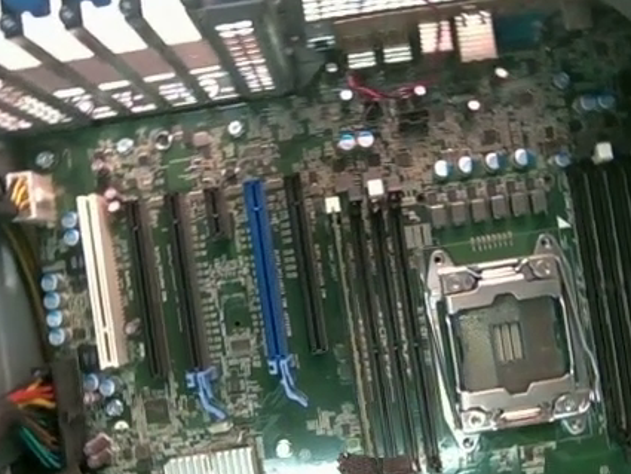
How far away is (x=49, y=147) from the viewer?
1.021ft

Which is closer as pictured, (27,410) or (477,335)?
(27,410)

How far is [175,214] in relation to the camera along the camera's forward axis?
0.972ft

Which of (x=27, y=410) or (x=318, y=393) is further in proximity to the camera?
(x=318, y=393)

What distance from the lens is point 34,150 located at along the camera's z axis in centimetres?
31.1

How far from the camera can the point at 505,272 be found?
28.9 centimetres

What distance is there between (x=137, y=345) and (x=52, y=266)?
0.060 m

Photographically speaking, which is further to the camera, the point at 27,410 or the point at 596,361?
the point at 596,361

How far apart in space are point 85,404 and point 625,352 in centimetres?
27.4

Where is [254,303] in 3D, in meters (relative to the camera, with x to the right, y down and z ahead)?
(-0.031, 0.034, 0.301)

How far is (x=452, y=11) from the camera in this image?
0.271m

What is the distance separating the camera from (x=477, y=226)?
0.972 feet

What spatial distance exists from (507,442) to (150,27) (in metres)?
0.250

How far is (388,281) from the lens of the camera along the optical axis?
0.293 metres

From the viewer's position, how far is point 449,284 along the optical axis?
290 millimetres

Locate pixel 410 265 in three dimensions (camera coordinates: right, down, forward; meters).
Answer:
(0.049, 0.015, 0.297)

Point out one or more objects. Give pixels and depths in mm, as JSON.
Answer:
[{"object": "black slot rails", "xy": [394, 335], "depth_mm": 293}, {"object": "CPU socket", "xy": [509, 339], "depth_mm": 290}]

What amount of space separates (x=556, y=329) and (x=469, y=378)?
5.1 cm
